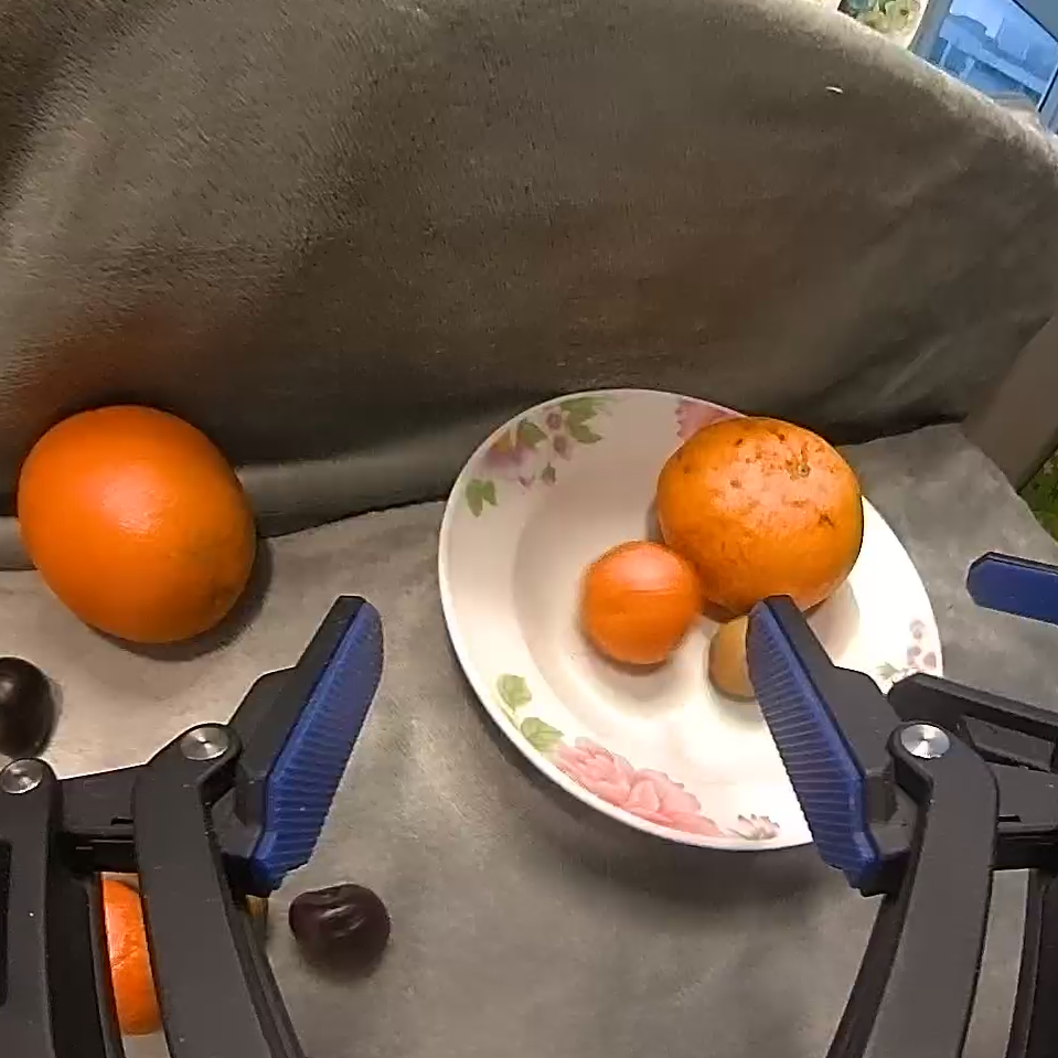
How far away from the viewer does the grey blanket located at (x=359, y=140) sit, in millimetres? Roughly 136 millimetres from the viewpoint.
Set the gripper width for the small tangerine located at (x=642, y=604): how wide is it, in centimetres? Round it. I'd say 4 centimetres.
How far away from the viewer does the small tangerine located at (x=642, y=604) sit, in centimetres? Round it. It's about 19 centimetres away.
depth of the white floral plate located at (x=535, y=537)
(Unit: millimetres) That's 221 millimetres.
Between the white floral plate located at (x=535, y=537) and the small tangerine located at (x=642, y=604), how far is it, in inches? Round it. Straight line: 2 inches.
